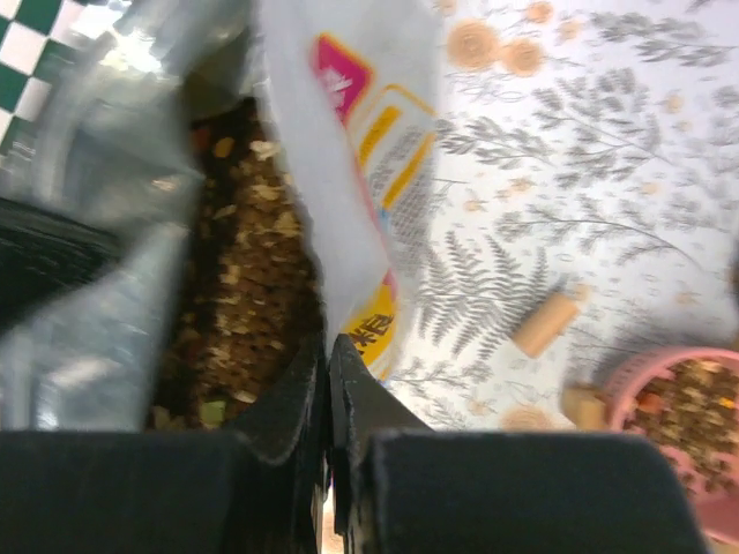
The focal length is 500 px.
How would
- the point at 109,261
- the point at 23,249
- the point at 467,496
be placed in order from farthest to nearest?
the point at 109,261 > the point at 23,249 > the point at 467,496

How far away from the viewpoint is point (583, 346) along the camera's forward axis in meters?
0.406

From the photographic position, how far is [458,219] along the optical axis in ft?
1.340

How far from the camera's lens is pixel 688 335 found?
0.405 m

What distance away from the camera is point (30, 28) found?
1.356 feet

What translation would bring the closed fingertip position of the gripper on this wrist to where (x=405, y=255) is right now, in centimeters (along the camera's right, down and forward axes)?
(4.1, -3.7, 26.1)

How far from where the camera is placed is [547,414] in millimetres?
406

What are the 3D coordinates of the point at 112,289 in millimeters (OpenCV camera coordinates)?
(-85, 4, 159)

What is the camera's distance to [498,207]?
16.06 inches

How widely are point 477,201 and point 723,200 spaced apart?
18.7 cm

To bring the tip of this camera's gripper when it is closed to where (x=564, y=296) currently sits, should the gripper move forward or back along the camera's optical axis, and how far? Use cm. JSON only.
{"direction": "forward", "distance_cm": 24.1}

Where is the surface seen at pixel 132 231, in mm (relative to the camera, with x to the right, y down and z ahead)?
(-78, -15, 158)

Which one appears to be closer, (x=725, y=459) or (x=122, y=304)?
(x=122, y=304)

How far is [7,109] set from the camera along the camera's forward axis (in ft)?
1.358

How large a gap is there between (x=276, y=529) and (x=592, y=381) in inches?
15.93

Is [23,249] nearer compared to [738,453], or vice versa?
[23,249]

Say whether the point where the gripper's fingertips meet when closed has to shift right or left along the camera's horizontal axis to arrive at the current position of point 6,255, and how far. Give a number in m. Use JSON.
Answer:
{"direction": "left", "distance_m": 0.082}

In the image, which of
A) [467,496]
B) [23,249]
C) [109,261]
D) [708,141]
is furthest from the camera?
[708,141]

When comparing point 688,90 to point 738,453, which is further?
point 688,90

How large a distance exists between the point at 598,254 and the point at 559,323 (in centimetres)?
6.8

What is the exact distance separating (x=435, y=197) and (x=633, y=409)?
215 millimetres

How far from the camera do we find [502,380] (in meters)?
0.407

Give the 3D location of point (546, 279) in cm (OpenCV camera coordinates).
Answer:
(14.0, 0.2, 40.7)

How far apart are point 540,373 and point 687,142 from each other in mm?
212

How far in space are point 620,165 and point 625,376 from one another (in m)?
0.164

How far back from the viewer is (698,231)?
405 millimetres

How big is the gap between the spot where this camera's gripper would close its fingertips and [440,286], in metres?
0.269
